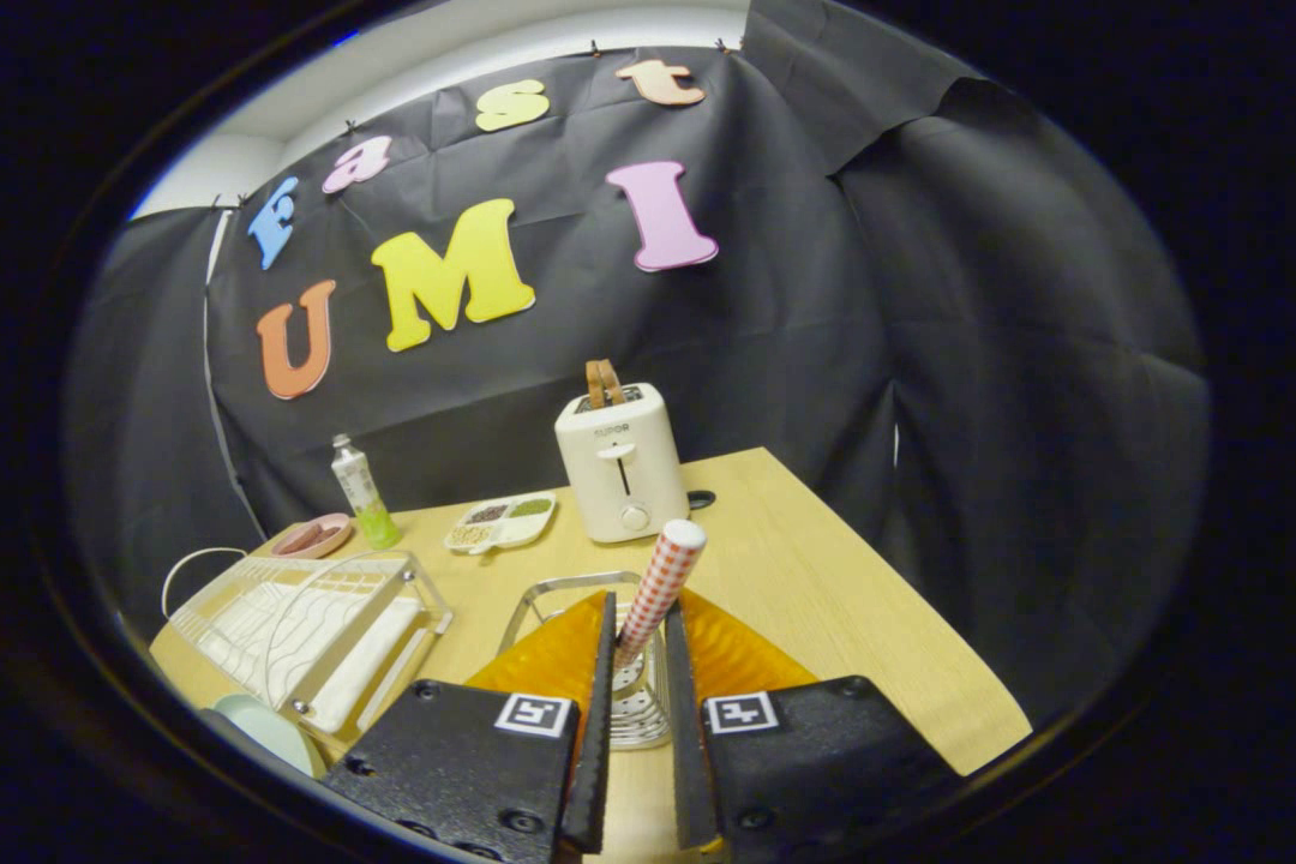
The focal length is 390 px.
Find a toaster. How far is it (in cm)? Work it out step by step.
Location: (613, 439)
Opposite edges: (567, 477), (676, 450)
Size in pixels = √((676 − 567)² + (477 − 450)²) = 112 px
True size ≈ 12.1 cm
Depth = focal length × true size ÷ size in pixels = 390 × 12.1 ÷ 112 = 42.1 cm
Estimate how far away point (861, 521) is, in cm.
79.6
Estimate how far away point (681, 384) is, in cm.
73.9
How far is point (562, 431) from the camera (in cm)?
40.2
